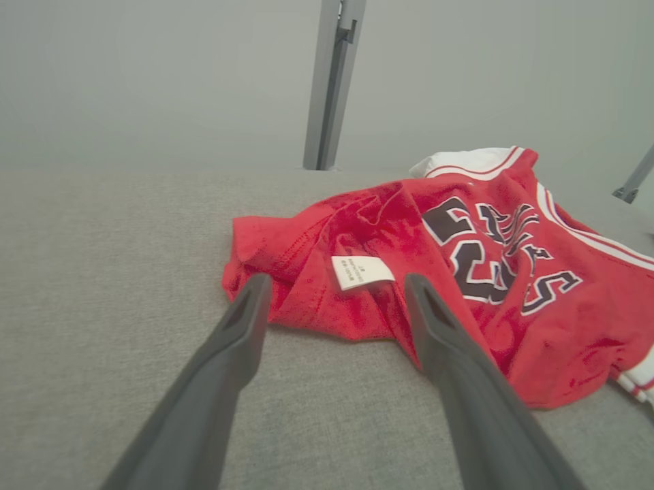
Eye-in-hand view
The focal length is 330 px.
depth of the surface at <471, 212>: 23 cm
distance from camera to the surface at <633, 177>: 91 cm
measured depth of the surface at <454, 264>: 20 cm
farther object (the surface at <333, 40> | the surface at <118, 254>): The surface at <333, 40>
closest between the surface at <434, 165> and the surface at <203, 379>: The surface at <203, 379>
